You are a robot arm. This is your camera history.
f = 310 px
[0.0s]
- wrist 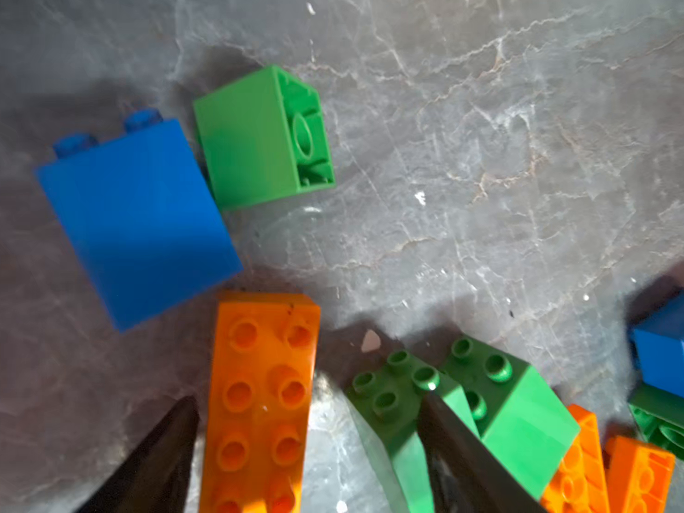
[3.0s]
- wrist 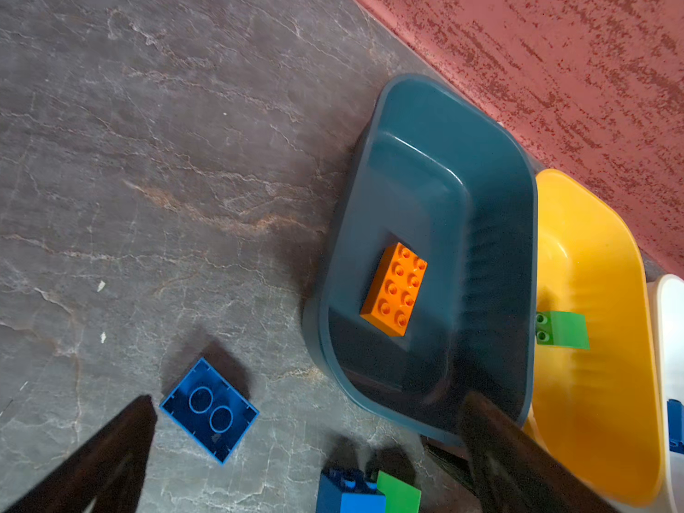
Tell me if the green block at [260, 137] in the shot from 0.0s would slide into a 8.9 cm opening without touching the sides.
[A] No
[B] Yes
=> [B]
